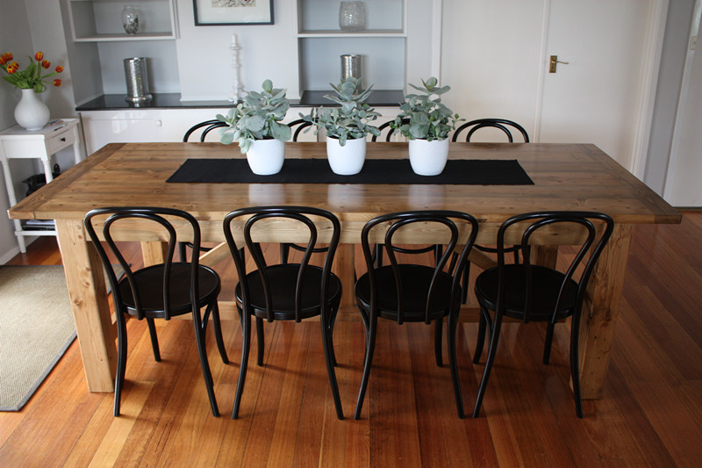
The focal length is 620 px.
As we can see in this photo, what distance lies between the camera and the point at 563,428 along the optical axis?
2.36 m

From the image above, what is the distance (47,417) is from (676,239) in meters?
3.82

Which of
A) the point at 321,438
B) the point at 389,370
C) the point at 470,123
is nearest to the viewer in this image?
the point at 321,438

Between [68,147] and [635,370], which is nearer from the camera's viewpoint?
[635,370]

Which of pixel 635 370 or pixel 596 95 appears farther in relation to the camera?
pixel 596 95

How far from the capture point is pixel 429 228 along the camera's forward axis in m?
2.30

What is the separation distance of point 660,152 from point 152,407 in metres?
3.94

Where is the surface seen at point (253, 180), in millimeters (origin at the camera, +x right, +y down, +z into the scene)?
(-417, -228, 2635)

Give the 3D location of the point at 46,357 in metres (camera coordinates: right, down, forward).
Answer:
(-1.40, 0.57, 2.83)

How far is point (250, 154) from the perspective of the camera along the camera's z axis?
2.63 metres

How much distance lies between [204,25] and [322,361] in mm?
2689

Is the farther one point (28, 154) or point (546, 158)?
point (28, 154)

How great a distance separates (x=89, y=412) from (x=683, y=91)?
429cm

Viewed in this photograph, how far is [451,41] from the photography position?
442cm

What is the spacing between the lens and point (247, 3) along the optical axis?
4.27 metres

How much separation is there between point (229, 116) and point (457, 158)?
1.10m

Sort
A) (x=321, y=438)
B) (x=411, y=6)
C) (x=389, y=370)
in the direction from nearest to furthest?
1. (x=321, y=438)
2. (x=389, y=370)
3. (x=411, y=6)

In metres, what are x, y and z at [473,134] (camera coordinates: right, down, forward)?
(0.93, -0.75, 4.70)

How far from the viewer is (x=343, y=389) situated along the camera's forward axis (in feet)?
8.47

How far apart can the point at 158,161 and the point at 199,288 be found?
791 millimetres

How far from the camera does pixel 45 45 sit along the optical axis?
13.9 ft

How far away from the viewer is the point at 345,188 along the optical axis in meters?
2.52

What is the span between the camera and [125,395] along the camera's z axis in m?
2.56
